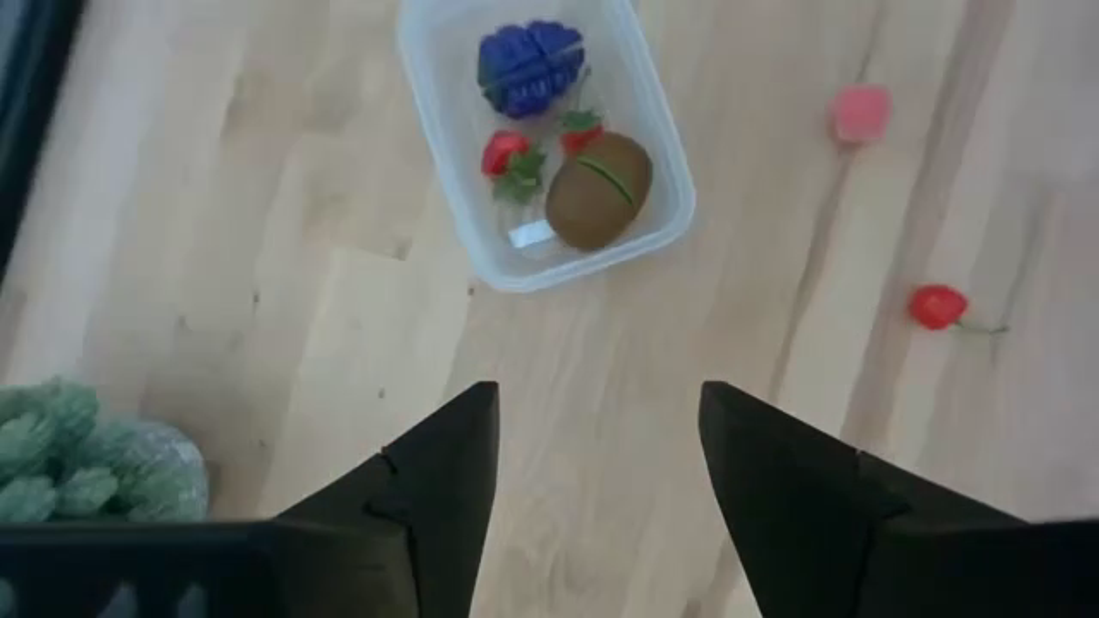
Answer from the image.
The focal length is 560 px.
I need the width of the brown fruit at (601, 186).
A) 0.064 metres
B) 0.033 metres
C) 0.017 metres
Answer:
A
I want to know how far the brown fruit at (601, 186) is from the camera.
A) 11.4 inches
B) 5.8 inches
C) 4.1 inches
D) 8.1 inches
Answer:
A
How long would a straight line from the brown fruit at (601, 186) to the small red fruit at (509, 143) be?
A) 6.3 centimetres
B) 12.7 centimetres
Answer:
A
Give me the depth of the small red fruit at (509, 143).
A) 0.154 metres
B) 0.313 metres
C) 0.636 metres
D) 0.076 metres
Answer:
B
